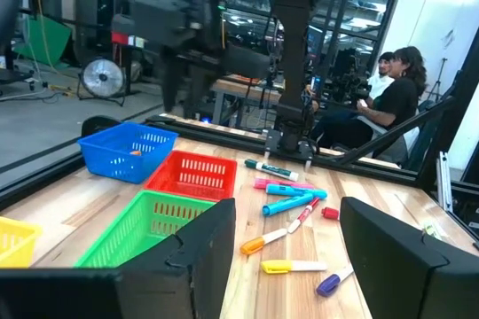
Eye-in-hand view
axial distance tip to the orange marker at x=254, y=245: 222 mm
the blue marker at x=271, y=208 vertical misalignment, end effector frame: Down: 174 mm
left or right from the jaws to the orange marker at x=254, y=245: Left
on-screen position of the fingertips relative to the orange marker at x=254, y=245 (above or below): Above
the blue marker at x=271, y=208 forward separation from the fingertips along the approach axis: 316 mm
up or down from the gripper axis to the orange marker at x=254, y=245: Down
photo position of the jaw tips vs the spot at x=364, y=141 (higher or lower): Lower
